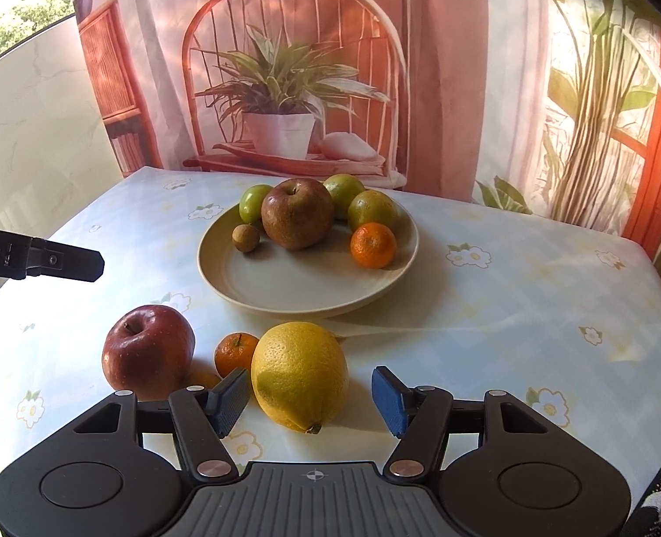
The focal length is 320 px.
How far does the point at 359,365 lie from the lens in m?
0.212

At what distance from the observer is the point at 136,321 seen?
0.590ft

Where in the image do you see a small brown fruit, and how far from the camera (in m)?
[246, 238], 0.294 m

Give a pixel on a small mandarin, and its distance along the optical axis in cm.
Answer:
(235,355), 19.2 cm

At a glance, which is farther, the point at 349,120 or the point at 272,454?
the point at 349,120

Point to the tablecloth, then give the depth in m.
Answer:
(501, 306), 0.242 m

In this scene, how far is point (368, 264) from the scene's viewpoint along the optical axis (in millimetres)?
265

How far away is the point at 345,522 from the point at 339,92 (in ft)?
1.656

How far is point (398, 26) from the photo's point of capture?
1.139 ft

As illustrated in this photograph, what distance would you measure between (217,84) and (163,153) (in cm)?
23.8

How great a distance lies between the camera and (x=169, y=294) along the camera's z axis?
27.6cm

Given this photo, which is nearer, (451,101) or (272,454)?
(272,454)

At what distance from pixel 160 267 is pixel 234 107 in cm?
36.0

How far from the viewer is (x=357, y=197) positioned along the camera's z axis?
298mm

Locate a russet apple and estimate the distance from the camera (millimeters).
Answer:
(298,214), 265 millimeters

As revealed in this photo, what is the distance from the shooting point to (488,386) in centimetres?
18.9

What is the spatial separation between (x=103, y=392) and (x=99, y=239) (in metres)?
0.268

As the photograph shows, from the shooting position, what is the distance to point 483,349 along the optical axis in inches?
8.34

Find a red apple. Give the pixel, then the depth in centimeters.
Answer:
(149, 352), 16.3 centimeters

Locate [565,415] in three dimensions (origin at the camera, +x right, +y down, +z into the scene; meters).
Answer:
(0.161, 0.093, 0.162)

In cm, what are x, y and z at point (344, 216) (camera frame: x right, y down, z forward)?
(1.4, -5.1, 32.1)

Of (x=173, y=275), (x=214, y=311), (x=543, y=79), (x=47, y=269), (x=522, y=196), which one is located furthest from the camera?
(x=522, y=196)

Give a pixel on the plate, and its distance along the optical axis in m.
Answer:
[247, 279], 0.277 m
